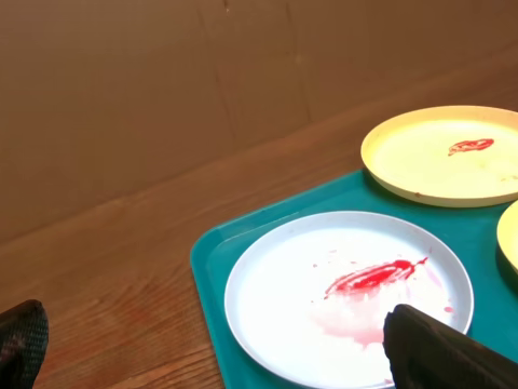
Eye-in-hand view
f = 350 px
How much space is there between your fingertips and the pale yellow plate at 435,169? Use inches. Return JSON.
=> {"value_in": 15.5}
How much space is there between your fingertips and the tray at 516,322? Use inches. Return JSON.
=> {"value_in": 10.0}
